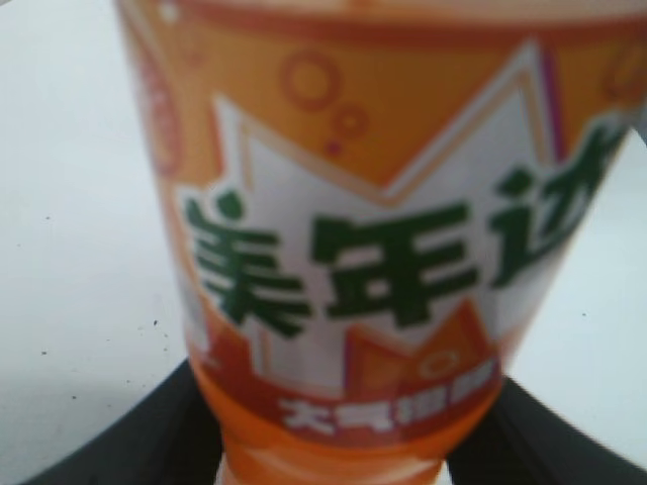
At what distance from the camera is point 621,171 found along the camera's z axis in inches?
12.00

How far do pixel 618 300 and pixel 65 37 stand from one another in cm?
43.4

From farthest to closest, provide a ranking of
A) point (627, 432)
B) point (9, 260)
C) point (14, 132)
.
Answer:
1. point (14, 132)
2. point (9, 260)
3. point (627, 432)

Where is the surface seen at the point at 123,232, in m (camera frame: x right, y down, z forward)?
(-0.100, 0.003, 0.250)

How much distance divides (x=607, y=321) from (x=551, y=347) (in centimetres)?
3.2

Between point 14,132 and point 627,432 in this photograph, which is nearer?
point 627,432

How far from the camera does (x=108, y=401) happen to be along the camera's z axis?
0.596 feet

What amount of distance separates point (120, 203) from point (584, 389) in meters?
0.233

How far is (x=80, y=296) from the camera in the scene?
0.217 meters

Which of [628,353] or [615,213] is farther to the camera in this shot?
[615,213]

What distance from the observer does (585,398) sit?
0.190 metres

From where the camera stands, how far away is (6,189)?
268 millimetres

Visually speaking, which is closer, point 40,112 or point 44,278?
point 44,278

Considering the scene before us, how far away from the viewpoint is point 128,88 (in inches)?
14.07

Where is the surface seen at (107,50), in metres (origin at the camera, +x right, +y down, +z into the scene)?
(-0.172, -0.141, 0.400)

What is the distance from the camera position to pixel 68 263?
0.759 ft

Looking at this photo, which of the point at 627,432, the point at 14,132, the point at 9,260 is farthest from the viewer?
the point at 14,132

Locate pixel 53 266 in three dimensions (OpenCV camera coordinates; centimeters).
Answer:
(-12.4, 1.8, 23.0)

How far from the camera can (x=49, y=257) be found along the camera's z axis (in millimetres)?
234

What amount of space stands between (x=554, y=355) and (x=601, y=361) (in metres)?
0.018

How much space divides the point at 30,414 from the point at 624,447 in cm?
20.9

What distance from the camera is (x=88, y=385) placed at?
18.6cm

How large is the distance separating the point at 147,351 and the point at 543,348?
16.1cm
